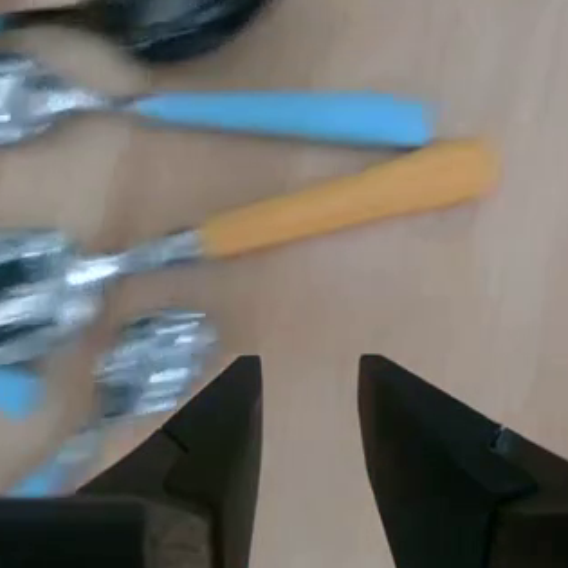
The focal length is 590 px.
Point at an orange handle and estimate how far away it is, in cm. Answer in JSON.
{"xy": [442, 175], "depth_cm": 18.1}
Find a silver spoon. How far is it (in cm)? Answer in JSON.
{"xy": [22, 100], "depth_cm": 18.0}
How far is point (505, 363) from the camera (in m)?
0.19
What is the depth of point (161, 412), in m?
0.19
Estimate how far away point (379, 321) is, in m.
0.19
